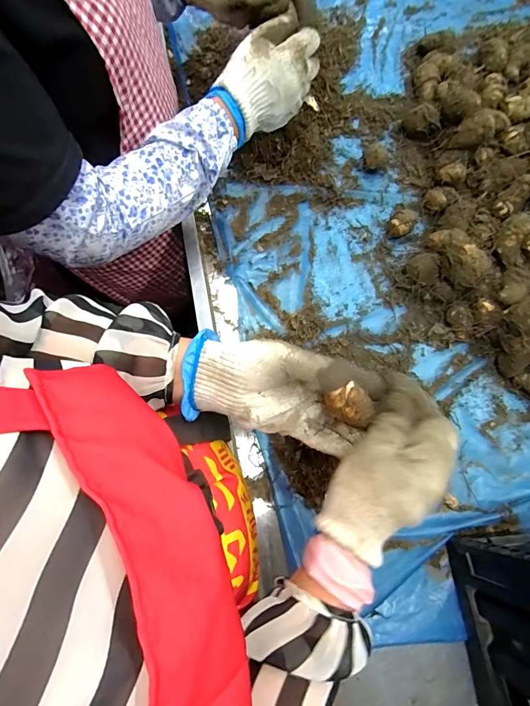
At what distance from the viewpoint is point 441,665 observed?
1.377ft

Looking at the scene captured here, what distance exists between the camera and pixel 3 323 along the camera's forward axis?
0.27m

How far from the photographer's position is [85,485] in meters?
0.18

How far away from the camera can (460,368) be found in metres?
0.50

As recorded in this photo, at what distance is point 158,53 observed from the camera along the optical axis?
0.42m

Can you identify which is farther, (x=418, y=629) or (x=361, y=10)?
(x=361, y=10)

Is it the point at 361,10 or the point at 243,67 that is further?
the point at 361,10

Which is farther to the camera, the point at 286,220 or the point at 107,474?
the point at 286,220

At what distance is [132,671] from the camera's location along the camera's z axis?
0.16m

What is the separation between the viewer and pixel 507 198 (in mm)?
492

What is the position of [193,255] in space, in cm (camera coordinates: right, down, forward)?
(-9.9, -13.5, 51.8)

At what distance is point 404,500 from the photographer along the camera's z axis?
272 millimetres

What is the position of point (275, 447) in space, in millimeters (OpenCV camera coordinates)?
(13, 118, 467)

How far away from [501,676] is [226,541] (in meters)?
0.32

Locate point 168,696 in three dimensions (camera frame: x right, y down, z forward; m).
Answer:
(-0.042, 0.149, 0.163)

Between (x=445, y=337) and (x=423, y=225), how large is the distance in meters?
0.17

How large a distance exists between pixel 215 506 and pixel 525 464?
399 millimetres

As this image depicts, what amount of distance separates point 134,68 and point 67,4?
0.08 m

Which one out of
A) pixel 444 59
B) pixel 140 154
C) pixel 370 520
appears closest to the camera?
pixel 370 520

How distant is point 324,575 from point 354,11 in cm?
83.8

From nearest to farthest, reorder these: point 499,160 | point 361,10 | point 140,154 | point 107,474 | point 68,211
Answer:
point 107,474
point 68,211
point 140,154
point 499,160
point 361,10

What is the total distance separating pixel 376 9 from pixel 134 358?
2.425ft

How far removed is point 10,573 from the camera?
0.490 ft
